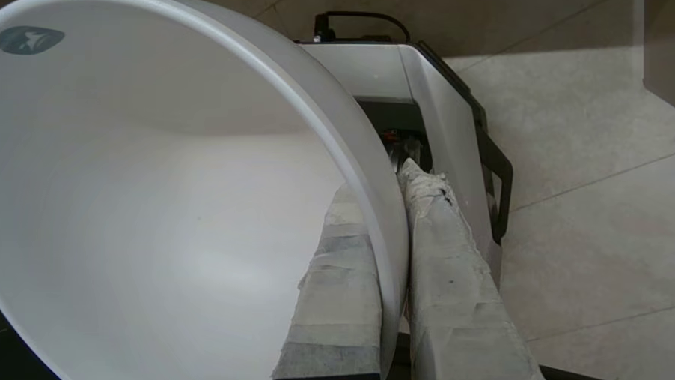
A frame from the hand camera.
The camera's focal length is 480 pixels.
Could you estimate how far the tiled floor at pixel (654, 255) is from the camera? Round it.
101 centimeters.
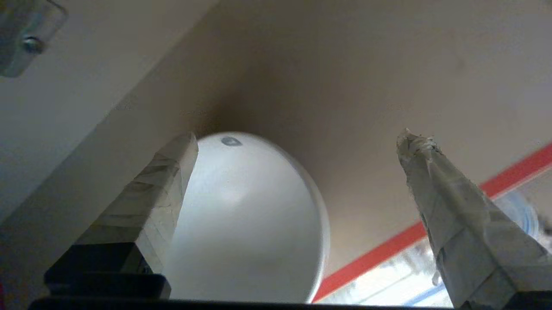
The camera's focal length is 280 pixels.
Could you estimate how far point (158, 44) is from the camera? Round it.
26 centimeters.
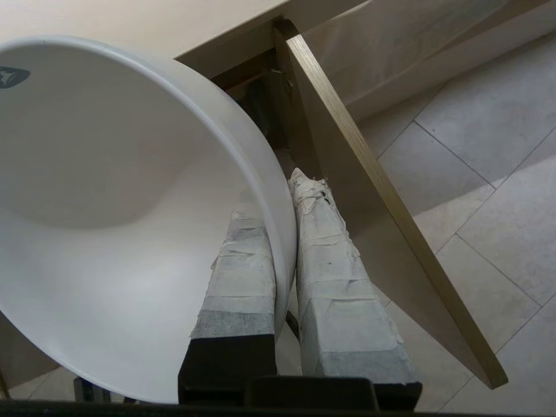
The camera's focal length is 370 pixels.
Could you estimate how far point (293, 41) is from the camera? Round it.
37 centimeters.
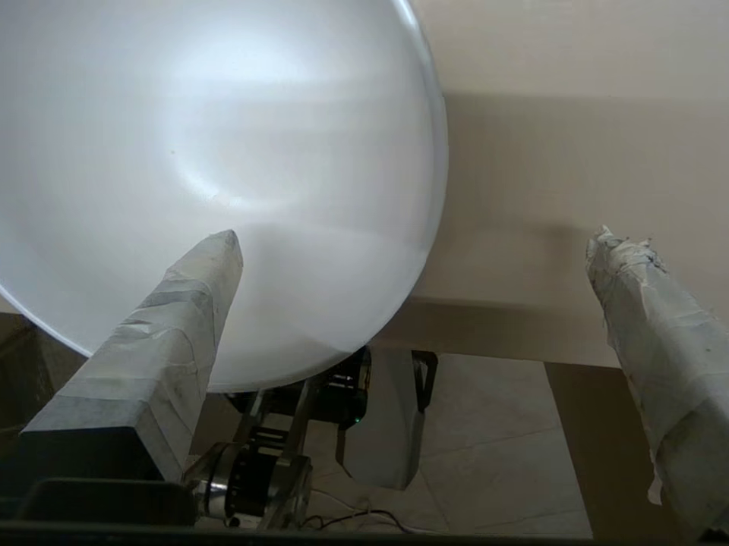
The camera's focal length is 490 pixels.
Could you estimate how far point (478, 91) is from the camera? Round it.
14 centimeters.
